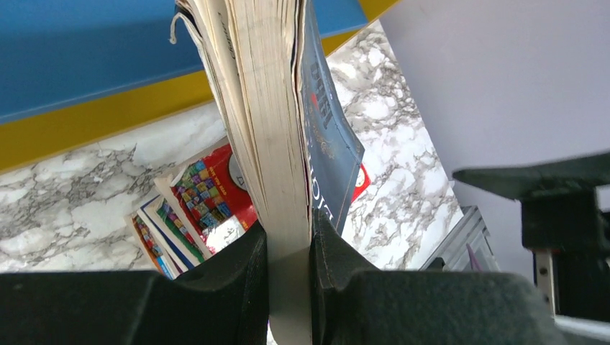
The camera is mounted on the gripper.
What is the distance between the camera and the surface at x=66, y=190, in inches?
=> Approx. 12.8 inches.
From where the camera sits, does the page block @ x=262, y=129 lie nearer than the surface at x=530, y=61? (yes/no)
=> Yes.
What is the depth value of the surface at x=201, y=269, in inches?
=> Approx. 3.0 inches.
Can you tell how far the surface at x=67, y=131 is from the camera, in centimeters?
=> Approx. 32.5 centimeters.
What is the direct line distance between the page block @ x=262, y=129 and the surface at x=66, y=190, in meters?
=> Approx. 0.333 meters.
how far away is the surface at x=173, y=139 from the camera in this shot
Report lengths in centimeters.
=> Approx. 39.9 centimeters.
